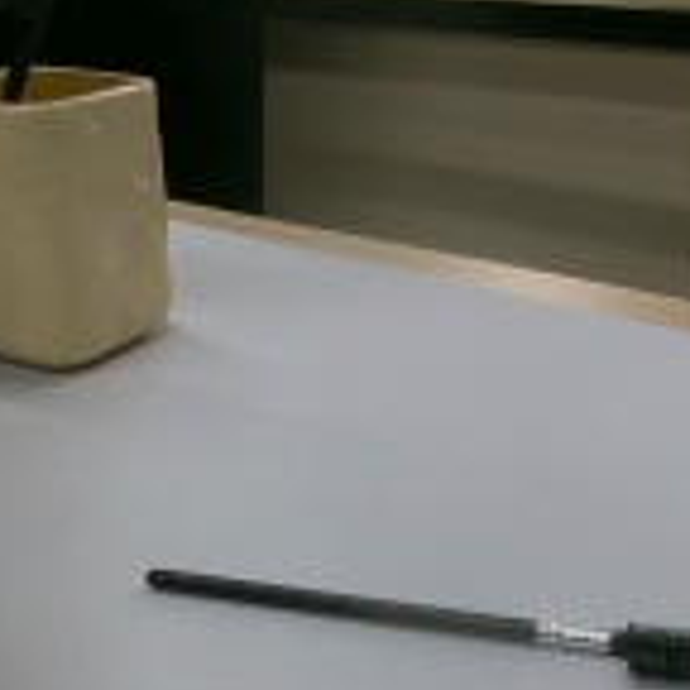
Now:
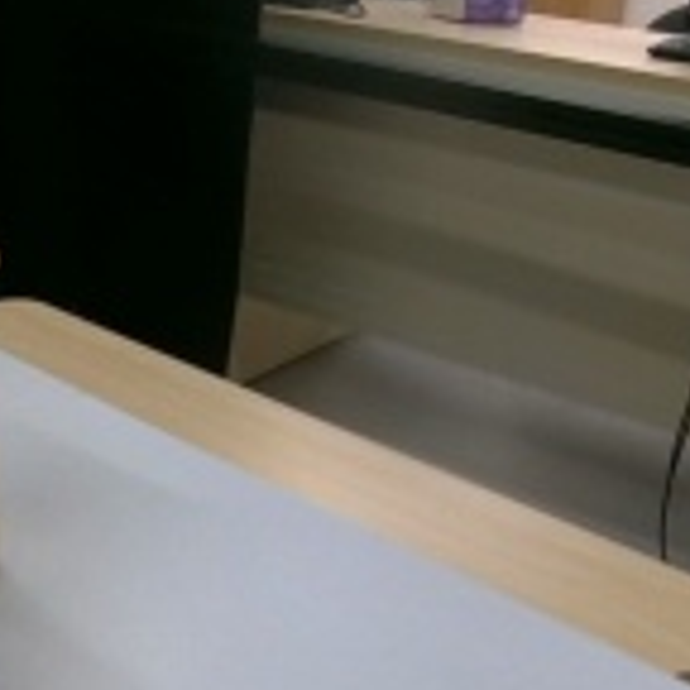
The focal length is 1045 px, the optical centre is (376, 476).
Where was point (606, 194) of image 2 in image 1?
[602, 108]
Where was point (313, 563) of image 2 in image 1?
[431, 307]
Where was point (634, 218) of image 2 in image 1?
[631, 127]
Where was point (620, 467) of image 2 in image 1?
hidden
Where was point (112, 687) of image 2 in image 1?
[293, 381]
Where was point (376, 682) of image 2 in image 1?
[506, 366]
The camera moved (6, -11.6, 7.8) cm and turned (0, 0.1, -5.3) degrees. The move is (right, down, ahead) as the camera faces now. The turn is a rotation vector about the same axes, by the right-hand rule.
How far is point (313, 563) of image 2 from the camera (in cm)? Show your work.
In image 1: (431, 307)
Lens distortion: small
Without the rotation = (431, 307) rotated by (0, -0.1, 5.3) degrees = (445, 313)
Parallax in y = 313 - 563 = -250 px
Pixels from centre = 313 - 476 = -163 px
Depth = (focal length * move down - pixels from centre * move ahead) / parallax = (1045 * (-11.6) - (-163) * 7.8) / (-250) = (-12122 - (-1271.4)) / (-250) = -10850.6 / (-250) = 43.4 cm
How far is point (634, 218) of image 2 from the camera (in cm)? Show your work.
In image 1: (631, 127)
Lens distortion: small
Without the rotation = (631, 127) rotated by (0, -0.1, 5.3) degrees = (660, 152)
Parallax in y = 152 - 218 = -66 px
Pixels from centre = 152 - 476 = -324 px
Depth = (focal length * move down - pixels from centre * move ahead) / parallax = (1045 * (-11.6) - (-324) * 7.8) / (-66) = (-12122 - (-2527.2)) / (-66) = -9594.8 / (-66) = 145.4 cm
